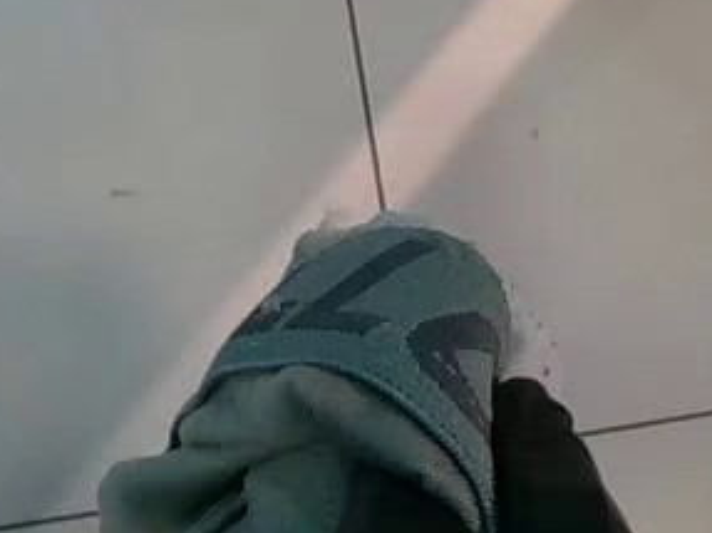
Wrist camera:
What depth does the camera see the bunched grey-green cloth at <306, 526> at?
3.7 inches
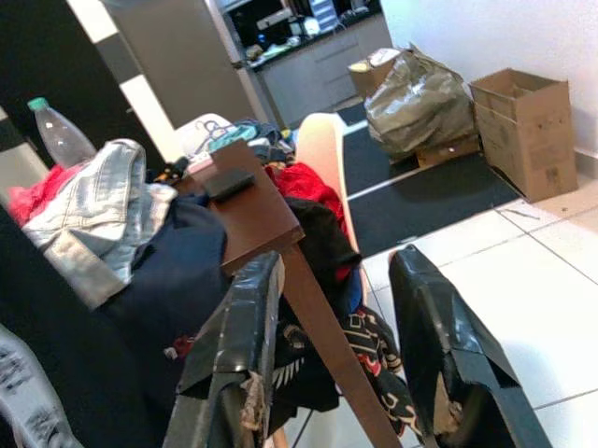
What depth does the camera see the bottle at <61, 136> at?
32.4 inches
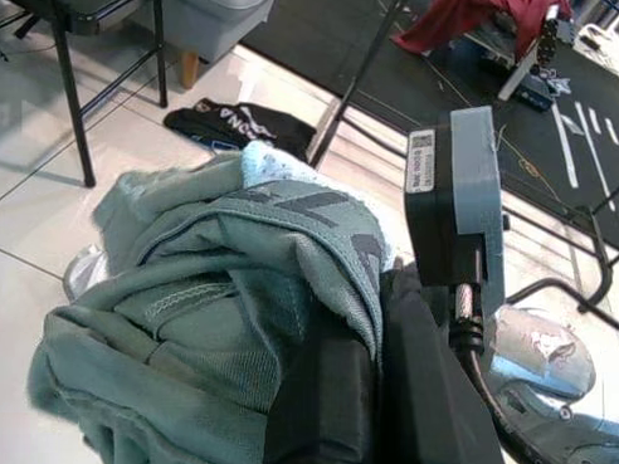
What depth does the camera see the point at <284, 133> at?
59.7 inches
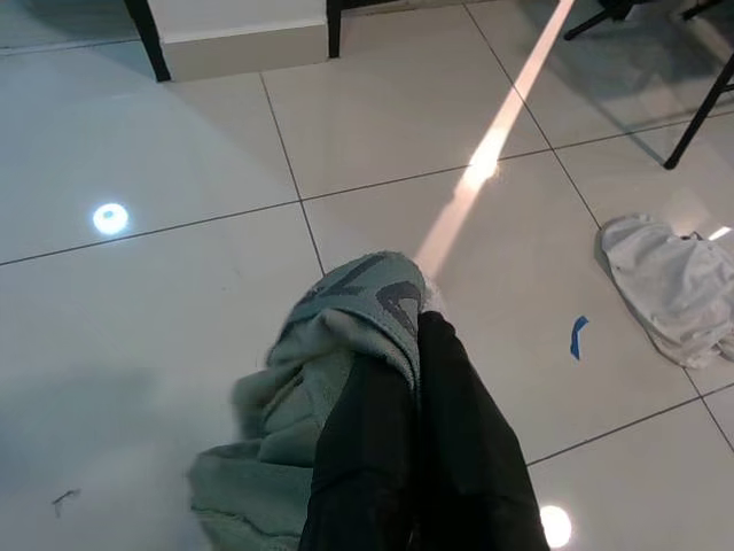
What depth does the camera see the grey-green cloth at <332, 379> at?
3.9 inches
